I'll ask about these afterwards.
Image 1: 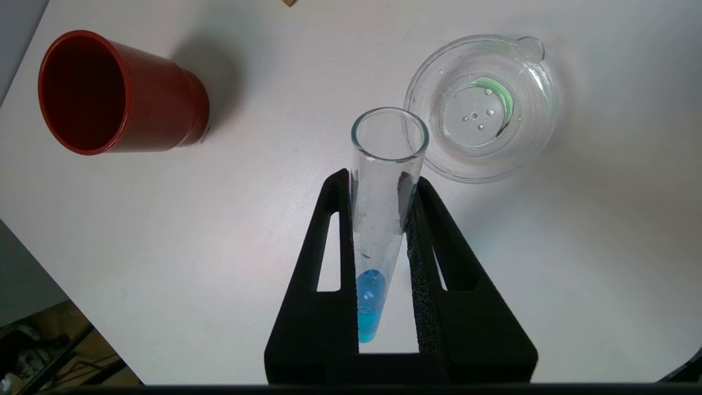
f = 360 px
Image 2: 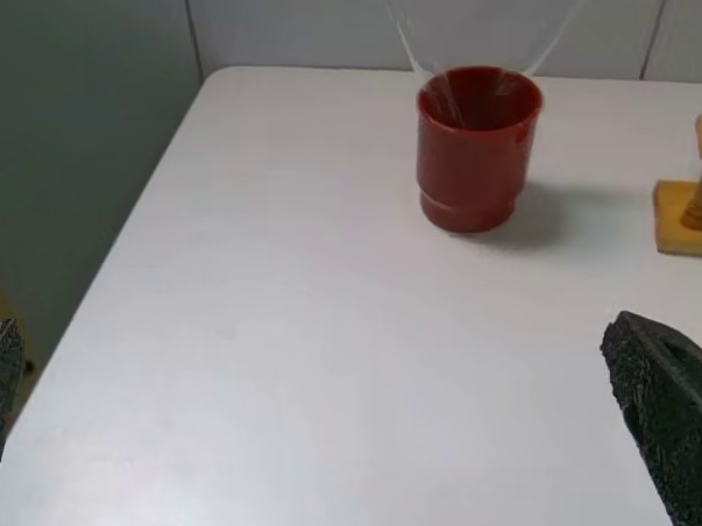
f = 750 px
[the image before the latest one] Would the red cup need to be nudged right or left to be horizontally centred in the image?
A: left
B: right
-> B
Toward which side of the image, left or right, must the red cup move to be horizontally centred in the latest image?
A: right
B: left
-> B
